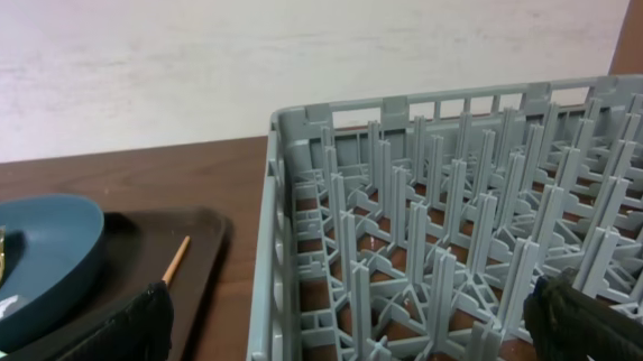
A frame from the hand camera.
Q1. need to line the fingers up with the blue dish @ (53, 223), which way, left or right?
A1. Left.

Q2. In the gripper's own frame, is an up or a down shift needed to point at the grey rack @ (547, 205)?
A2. Down.

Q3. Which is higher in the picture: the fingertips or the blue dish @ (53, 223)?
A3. The blue dish @ (53, 223).

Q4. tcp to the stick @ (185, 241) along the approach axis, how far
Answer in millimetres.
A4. 240 mm.

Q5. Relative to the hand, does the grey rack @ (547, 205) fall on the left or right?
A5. Right.

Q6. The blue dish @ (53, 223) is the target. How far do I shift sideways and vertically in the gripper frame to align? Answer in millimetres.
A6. Left: 307 mm / down: 131 mm.

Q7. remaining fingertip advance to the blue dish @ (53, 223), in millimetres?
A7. 251 mm.

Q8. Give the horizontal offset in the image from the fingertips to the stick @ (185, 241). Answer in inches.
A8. Left: 6.5 in.

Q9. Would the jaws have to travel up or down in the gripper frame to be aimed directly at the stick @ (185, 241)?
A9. Down.

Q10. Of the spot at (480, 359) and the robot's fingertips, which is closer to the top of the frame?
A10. The robot's fingertips.

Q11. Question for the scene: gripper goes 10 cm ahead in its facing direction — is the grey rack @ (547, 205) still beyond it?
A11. Yes.

